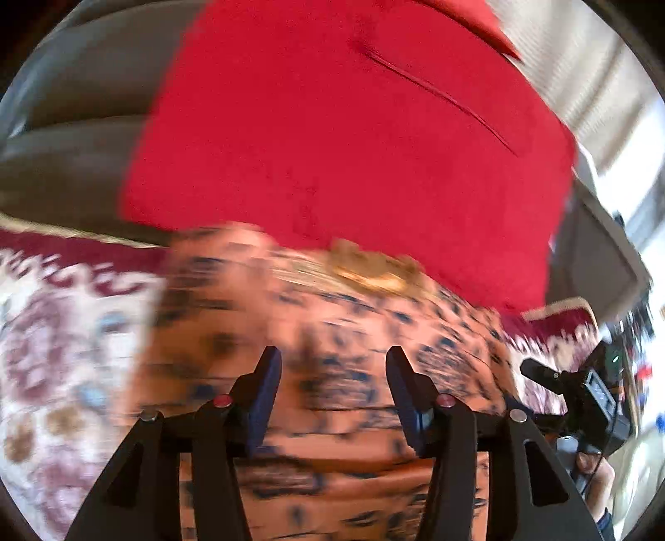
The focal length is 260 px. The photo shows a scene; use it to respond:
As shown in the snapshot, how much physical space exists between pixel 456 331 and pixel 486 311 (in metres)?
0.13

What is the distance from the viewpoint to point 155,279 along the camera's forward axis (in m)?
0.22

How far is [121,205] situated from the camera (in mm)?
232

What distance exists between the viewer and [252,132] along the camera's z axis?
259 mm

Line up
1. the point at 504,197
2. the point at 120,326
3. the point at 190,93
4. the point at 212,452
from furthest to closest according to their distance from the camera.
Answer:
the point at 504,197
the point at 190,93
the point at 120,326
the point at 212,452

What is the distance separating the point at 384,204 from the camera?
33.4 cm

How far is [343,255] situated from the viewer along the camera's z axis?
329 mm

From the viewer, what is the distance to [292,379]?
0.19 meters

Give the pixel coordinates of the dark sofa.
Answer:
(71, 137)

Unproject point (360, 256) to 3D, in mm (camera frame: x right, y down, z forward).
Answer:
(40, -39, 336)

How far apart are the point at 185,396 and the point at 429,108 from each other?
45.4cm

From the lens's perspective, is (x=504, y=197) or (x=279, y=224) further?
(x=504, y=197)

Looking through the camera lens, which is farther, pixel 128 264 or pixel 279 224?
pixel 279 224

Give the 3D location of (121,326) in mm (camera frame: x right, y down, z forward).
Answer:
(-184, 35, 167)

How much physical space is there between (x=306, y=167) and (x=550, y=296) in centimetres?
68.6

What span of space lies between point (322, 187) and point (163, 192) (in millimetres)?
201

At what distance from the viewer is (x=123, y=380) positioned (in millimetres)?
140

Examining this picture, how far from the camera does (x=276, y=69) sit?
0.768 ft
